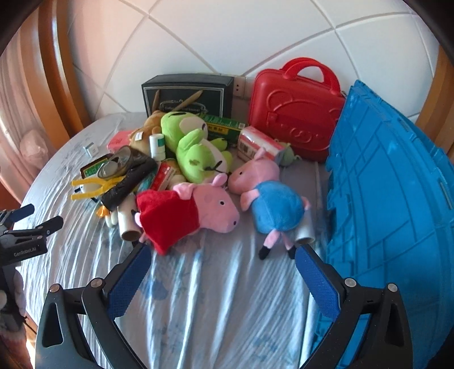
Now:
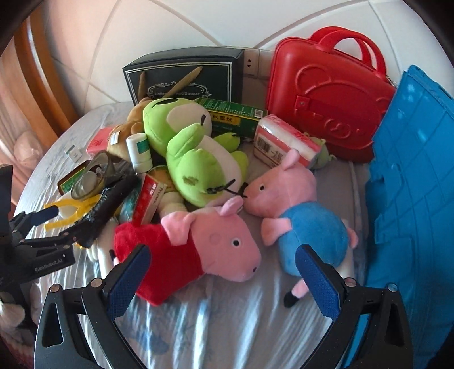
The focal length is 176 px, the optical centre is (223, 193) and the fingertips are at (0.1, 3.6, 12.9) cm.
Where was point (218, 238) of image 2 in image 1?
[210, 198]
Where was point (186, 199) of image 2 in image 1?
[189, 178]
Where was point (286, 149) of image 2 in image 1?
[258, 148]
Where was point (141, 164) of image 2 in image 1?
[158, 154]
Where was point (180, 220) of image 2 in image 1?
[186, 185]
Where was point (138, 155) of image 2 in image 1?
[157, 148]
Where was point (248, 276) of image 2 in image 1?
[230, 228]
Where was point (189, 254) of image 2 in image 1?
[191, 206]
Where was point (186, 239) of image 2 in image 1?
[189, 197]
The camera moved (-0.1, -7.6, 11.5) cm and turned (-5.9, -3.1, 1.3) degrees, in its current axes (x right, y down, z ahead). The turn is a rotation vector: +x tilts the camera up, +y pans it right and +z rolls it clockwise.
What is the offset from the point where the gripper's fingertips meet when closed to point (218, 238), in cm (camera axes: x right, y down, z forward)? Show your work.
In image 1: (210, 198)
Lens distortion: small
Corrected for the turn = (210, 198) rotated by (5.9, 3.1, -1.3) degrees = (219, 180)
Disparity in y = 180 - 238 = -58 px
Pixels from centre = 180 - 193 = -13 px
Depth = (focal length * move down - pixels from centre * move ahead) / disparity = (176 * (-7.6) - (-13) * 11.5) / (-58) = (-1337.6 - (-149.5)) / (-58) = -1188.1 / (-58) = 20.5 cm
Right of the camera ≈ -0.7 cm
Down from the camera ≈ 5.4 cm
Offset = (right, down, depth) - fingertips = (-0.7, 5.4, 20.5) - (0.1, 3.6, 12.9) = (-0.8, 1.8, 7.6) cm
Would closing now pinch that exact spot? no
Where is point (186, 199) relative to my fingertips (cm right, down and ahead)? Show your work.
In image 1: (189, 178)
Lens distortion: small
Corrected for the turn = (189, 178) rotated by (5.9, 3.1, -1.3) degrees = (198, 160)
Disparity in y = 160 - 199 = -39 px
Pixels from centre = 160 - 193 = -33 px
Depth = (focal length * move down - pixels from centre * move ahead) / disparity = (176 * (-7.6) - (-33) * 11.5) / (-39) = (-1337.6 - (-379.5)) / (-39) = -958.1 / (-39) = 24.6 cm
Right of the camera = (x - centre x) * depth / focal length = (186 - 223) * 24.6 / 176 = -5.2 cm
Down from the camera = (y - centre y) * depth / focal length = (199 - 193) * 24.6 / 176 = 0.8 cm
Offset = (right, down, depth) - fingertips = (-5.2, 0.8, 24.6) - (0.1, 3.6, 12.9) = (-5.3, -2.8, 11.7) cm
Would closing now pinch that exact spot? no
